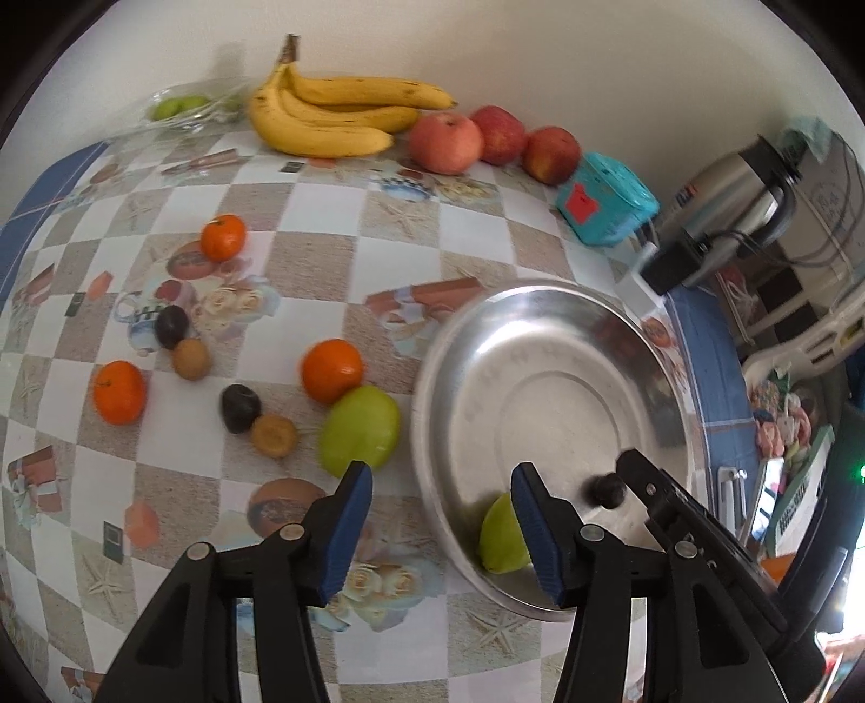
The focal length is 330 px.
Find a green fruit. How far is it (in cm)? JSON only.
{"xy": [361, 428], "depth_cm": 15.3}
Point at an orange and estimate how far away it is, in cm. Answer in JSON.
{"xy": [331, 367], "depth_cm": 16.2}
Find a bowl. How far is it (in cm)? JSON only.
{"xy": [539, 372], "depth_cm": 23.3}
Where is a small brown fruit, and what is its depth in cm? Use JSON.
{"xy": [190, 357], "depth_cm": 15.1}
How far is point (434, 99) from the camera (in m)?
0.258
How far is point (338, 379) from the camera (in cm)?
16.3
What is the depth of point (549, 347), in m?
0.242
